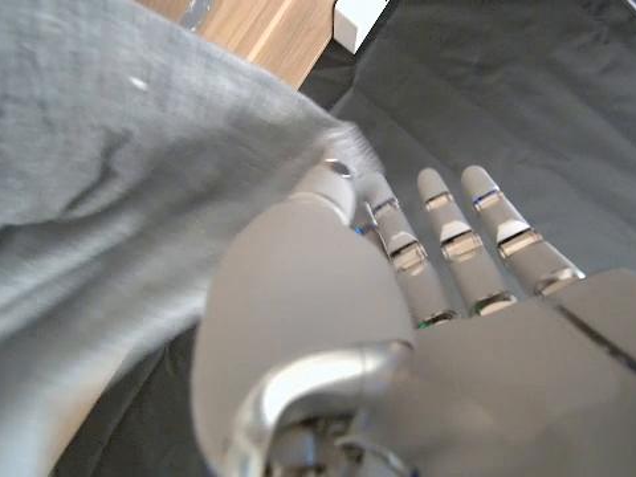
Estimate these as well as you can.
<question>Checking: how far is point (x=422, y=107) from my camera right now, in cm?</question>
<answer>49.2</answer>
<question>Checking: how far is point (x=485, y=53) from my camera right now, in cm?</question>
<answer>48.3</answer>
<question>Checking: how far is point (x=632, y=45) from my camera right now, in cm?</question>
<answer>45.3</answer>
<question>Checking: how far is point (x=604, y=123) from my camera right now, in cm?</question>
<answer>45.4</answer>
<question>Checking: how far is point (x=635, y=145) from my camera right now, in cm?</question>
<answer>44.6</answer>
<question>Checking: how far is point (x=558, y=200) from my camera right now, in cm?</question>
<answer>46.2</answer>
